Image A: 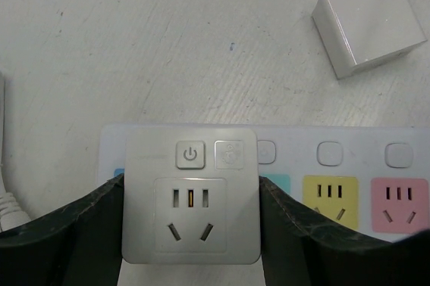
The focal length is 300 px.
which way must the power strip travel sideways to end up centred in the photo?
left
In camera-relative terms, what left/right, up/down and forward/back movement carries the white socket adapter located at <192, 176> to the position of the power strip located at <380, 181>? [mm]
right 117, then down 8, then forward 58
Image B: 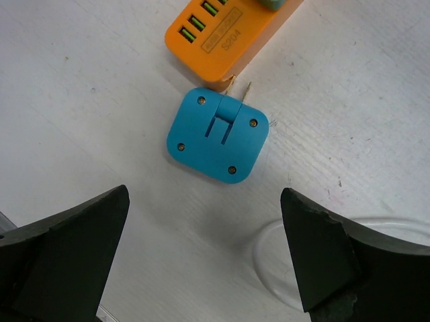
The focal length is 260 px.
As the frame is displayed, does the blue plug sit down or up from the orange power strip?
down
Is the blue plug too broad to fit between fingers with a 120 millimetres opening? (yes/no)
No.
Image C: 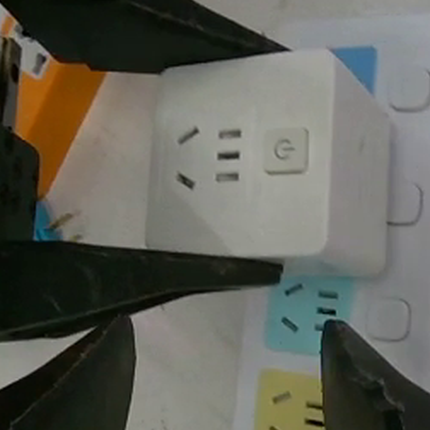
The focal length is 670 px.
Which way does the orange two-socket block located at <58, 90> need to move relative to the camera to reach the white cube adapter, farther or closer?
closer
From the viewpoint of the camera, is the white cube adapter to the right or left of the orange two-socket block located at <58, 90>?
right
